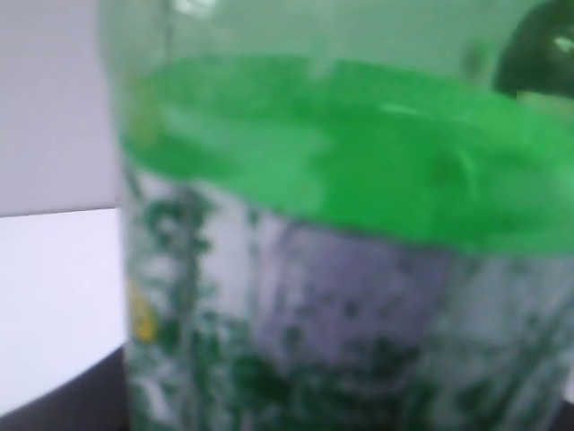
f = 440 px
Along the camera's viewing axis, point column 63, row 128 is 33 cm out.
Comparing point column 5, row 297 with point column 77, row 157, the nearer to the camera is point column 5, row 297.
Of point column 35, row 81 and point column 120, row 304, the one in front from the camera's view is point column 120, row 304.
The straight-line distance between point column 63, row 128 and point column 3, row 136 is 4 cm.
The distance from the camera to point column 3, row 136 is 32 cm.
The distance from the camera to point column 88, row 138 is 34 cm.
